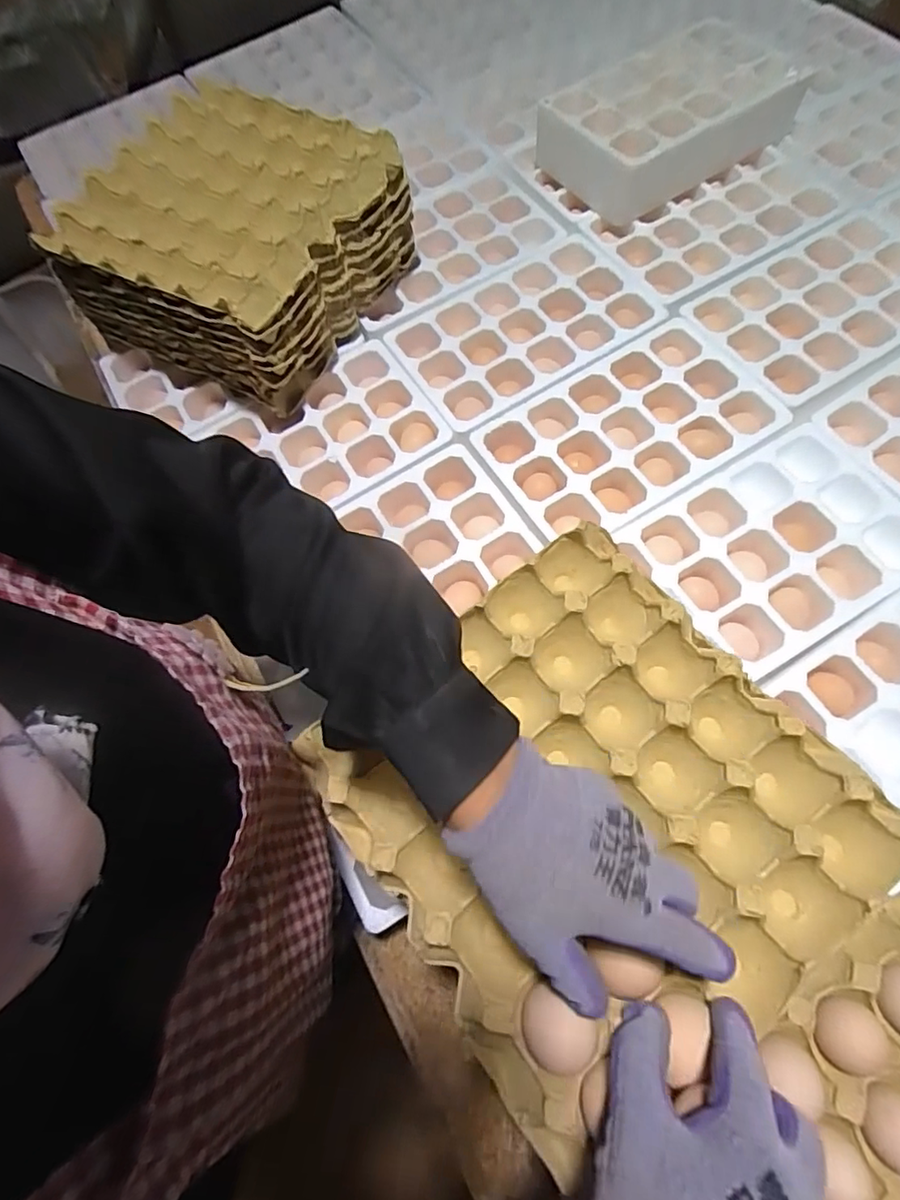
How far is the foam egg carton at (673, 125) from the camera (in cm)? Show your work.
Endpoints: (553, 180), (782, 55)
Physical span ≈ 34.5 cm
Span in the image = √((782 - 553)² + (180 - 55)²) = 261 px
Focal length ≈ 550 px
Distance from the camera = focal length × physical span / span in the image = 550 × 34.5 / 261 = 72.7 cm
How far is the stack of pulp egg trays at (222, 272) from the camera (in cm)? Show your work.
Endpoints: (349, 120), (153, 361)
Physical span ≈ 35.9 cm
Span in the image = √((349 - 153)² + (361 - 120)²) = 311 px
Distance from the camera = focal length × physical span / span in the image = 550 × 35.9 / 311 = 63.5 cm
